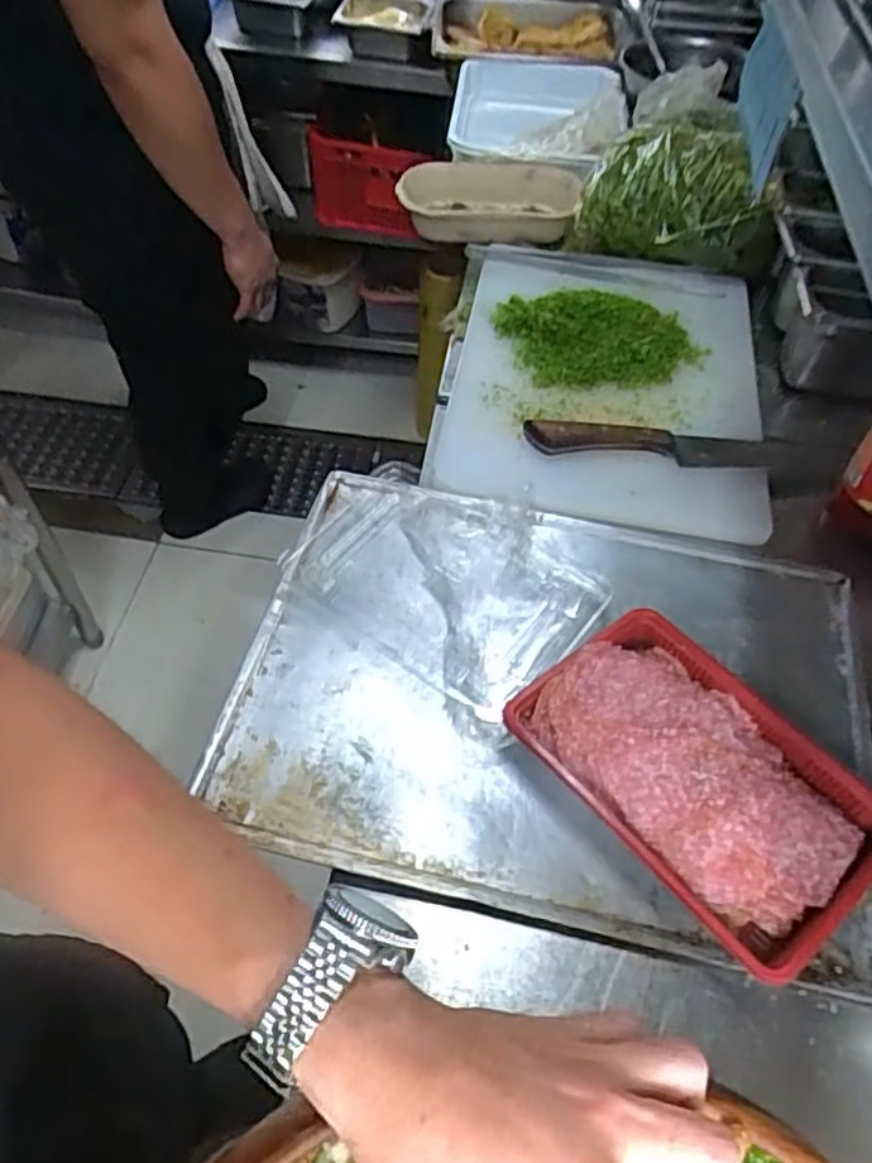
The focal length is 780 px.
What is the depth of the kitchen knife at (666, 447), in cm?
71.5
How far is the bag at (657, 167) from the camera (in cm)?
92.5
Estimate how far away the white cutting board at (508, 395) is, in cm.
79.1
